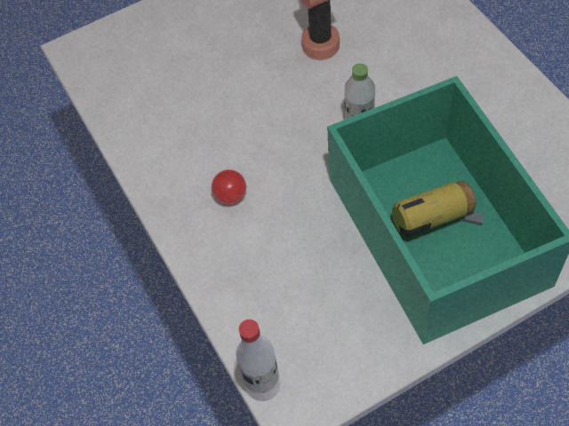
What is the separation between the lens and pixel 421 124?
1.629 m

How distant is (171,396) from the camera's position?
2134 millimetres

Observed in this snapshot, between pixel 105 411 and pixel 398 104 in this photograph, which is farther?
pixel 105 411

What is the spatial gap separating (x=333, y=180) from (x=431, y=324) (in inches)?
14.28

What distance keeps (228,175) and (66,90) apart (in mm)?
465

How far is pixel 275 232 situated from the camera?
161.9 cm

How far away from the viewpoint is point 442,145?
5.557 ft

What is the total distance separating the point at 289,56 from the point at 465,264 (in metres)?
0.607

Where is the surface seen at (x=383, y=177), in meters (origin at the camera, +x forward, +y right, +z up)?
(1.664, 0.191, 0.069)

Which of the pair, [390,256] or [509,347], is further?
[509,347]

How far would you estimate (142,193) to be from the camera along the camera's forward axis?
168.5 centimetres

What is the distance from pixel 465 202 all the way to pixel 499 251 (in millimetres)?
110

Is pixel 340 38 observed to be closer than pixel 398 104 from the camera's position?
No

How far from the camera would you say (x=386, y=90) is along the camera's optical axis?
1.780m

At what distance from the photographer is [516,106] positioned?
1735mm

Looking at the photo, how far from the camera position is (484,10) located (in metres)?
2.738

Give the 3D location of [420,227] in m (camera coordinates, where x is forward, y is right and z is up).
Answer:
(1.536, 0.243, -0.026)
